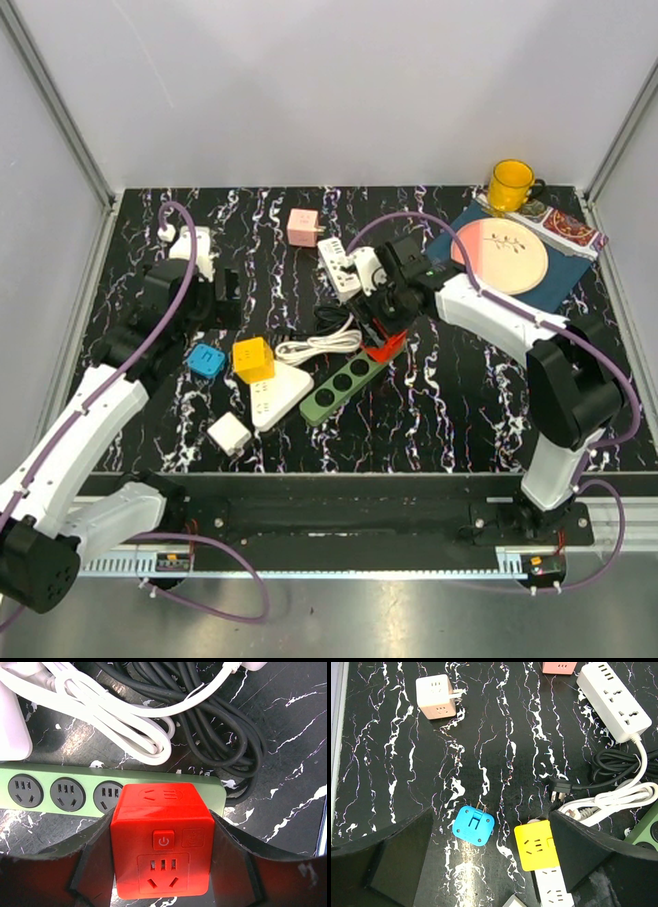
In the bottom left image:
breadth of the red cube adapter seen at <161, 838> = 2.2 inches.
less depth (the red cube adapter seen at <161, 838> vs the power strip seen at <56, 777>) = The red cube adapter.
